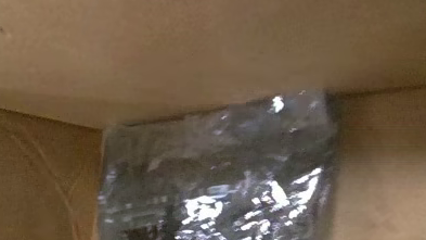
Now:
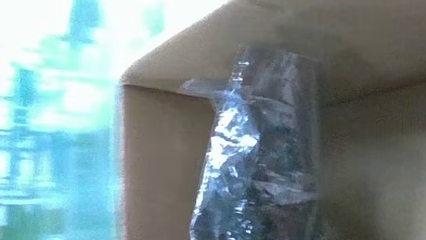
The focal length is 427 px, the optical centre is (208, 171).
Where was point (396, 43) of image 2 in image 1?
[145, 80]
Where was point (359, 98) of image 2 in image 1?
[144, 124]
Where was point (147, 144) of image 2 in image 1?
out of view
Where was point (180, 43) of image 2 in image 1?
out of view
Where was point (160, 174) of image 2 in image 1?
out of view
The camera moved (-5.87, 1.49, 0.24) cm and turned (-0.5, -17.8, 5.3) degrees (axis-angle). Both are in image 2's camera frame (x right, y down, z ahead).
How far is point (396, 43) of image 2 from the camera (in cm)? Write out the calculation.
Match in image 1: (145, 80)
Lens distortion: small
Corrected for the turn = (145, 80) rotated by (0.5, 17.8, -5.3) degrees = (270, 76)
Shift in x = 270 - 396 = -126 px
Pixels from centre = 270 - 208 = 62 px
Depth = (focal length * move right - pixels from centre * move ahead) / shift = (427 * (-5.87) - 62 * 0.24) / (-126) = (-2506.49 - 14.88) / (-126) = -2521.37 / (-126) = 20.0 cm
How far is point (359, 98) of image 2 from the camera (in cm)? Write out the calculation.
Match in image 1: (144, 124)
Lens distortion: small
Corrected for the turn = (144, 124) rotated by (0.5, 17.8, -5.3) degrees = (273, 120)
Shift in x = 273 - 359 = -86 px
Pixels from centre = 273 - 208 = 65 px
Depth = (focal length * move right - pixels from centre * move ahead) / shift = (427 * (-5.87) - 65 * 0.24) / (-86) = (-2506.49 - 15.6) / (-86) = -2522.09 / (-86) = 29.3 cm
